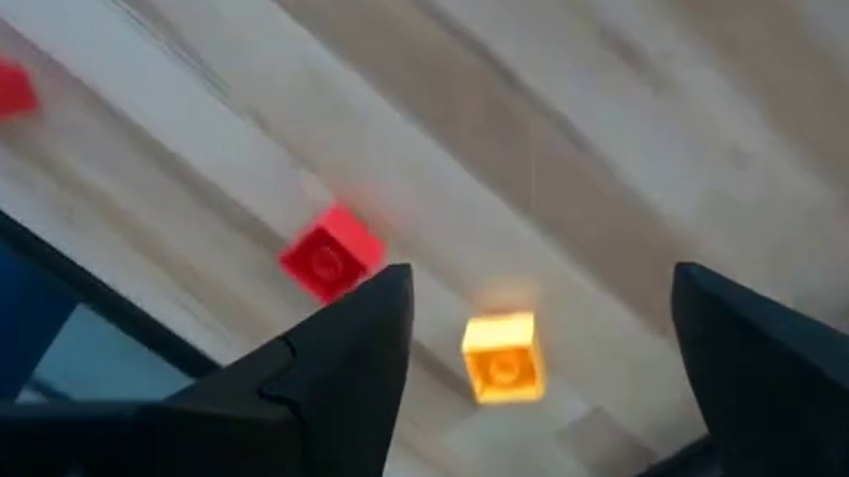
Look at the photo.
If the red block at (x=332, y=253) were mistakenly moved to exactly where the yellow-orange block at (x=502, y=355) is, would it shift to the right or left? Right
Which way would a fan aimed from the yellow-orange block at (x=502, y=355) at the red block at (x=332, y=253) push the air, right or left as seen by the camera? Left
